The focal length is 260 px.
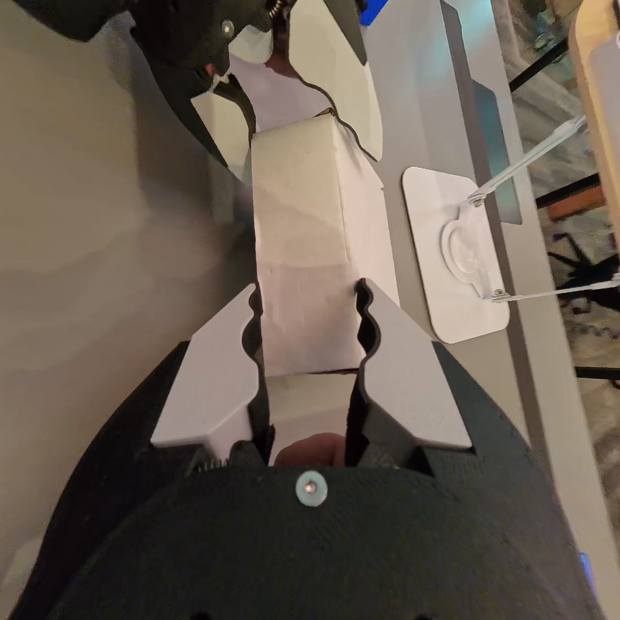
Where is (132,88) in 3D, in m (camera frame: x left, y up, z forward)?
(0.134, 0.167, 0.196)

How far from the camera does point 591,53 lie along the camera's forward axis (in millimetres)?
202

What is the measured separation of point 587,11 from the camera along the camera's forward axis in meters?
0.20

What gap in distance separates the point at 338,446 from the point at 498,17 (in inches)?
147.47

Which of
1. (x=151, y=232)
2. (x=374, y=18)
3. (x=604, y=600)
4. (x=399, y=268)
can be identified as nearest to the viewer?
(x=151, y=232)

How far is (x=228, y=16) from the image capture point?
0.394 ft

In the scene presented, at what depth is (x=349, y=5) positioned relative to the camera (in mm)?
119

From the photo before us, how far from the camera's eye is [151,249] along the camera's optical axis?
7.35 inches

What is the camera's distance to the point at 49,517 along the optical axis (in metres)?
0.14

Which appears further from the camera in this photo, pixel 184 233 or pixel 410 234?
pixel 410 234

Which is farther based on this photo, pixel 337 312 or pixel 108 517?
pixel 337 312

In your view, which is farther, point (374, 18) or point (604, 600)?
point (604, 600)

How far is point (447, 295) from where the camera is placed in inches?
12.78

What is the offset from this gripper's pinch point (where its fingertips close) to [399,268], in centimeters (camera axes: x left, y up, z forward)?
(-10.2, 3.3, 14.6)

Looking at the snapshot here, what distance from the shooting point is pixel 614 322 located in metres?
2.50

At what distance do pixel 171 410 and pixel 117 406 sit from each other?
134mm

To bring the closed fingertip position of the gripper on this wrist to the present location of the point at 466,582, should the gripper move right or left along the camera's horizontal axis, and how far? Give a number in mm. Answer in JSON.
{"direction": "right", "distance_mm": 23}

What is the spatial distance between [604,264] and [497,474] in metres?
2.34

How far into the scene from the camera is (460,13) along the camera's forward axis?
45.9cm

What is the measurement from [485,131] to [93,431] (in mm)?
635

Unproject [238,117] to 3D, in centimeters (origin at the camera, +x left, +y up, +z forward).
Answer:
(4.3, 11.5, 15.5)

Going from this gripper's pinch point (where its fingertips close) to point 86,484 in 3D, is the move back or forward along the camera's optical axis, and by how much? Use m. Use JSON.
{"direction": "back", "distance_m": 0.099}

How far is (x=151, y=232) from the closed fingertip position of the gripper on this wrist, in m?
0.13

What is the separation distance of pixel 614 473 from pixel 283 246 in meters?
3.27

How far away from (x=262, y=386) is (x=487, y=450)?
0.06 m

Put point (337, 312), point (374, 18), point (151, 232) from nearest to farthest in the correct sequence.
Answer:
point (337, 312)
point (151, 232)
point (374, 18)

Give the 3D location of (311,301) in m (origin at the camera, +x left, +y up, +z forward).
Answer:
(-0.001, 0.004, 0.142)
